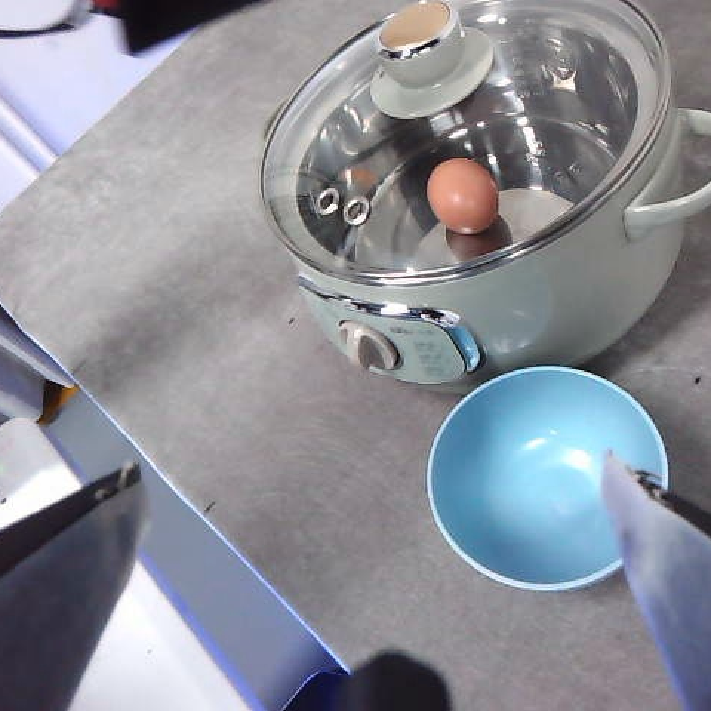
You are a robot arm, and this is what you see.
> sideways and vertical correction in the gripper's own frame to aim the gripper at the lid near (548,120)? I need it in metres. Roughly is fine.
Aligning the claw with the lid near (548,120) in the gripper's own frame takes 0.11 m to the right and 0.06 m up.
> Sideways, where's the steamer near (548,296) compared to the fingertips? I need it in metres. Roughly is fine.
That's 0.09 m to the right.
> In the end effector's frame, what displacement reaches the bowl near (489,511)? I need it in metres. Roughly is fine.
It's 0.06 m to the right, 0.15 m down and 0.21 m forward in the gripper's frame.
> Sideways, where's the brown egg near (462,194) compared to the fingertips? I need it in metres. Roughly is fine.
That's 0.05 m to the right.
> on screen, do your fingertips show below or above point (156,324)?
The fingertips appear below point (156,324) in the 2D image.
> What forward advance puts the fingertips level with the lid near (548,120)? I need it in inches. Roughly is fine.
Approx. 14 in.
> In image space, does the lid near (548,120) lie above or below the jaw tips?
In the picture, the lid near (548,120) is above the jaw tips.
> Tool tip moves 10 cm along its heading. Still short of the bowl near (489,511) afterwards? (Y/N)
Y
